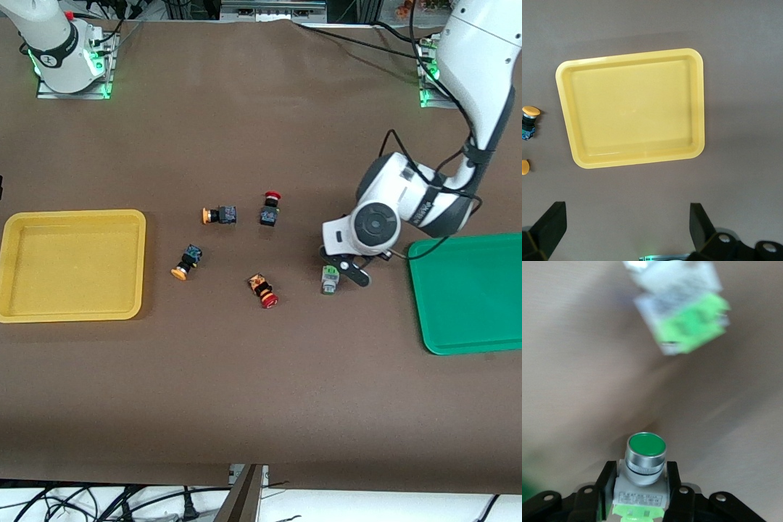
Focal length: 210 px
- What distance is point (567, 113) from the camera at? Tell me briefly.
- Along the camera's viewing axis, point (567, 113) is 488 millimetres out.
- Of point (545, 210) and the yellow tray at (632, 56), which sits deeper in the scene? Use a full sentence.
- Of point (545, 210) and the yellow tray at (632, 56), the more distant from the viewpoint is point (545, 210).
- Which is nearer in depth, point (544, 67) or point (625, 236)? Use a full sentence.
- In the comparison between point (544, 67) and point (625, 236), the closer to the camera is point (544, 67).
